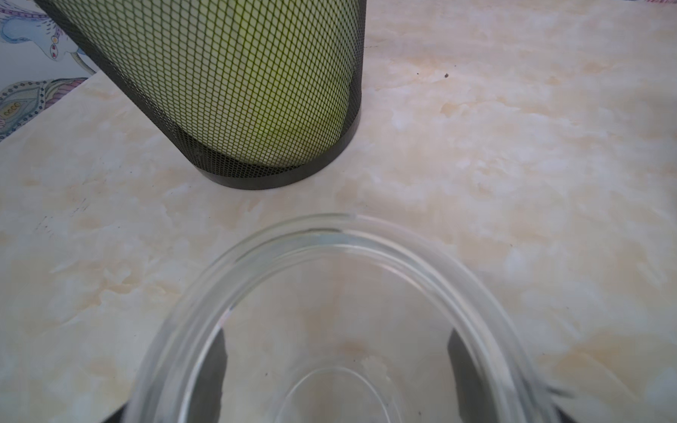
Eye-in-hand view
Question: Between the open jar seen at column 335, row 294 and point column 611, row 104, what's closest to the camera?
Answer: The open jar seen at column 335, row 294.

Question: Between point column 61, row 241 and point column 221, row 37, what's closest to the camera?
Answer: Point column 221, row 37.

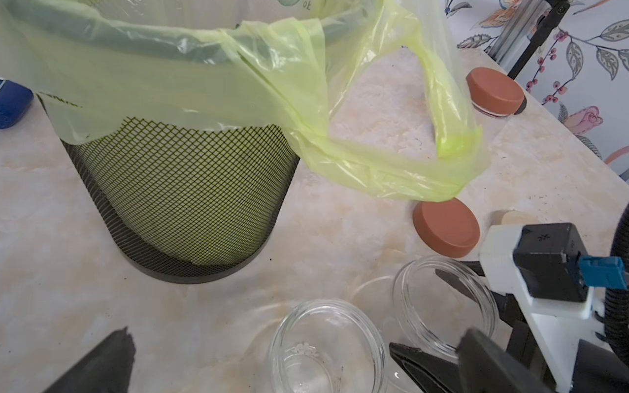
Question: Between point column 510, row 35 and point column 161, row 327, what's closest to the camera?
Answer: Point column 161, row 327.

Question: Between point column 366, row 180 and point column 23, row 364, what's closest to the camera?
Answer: Point column 366, row 180.

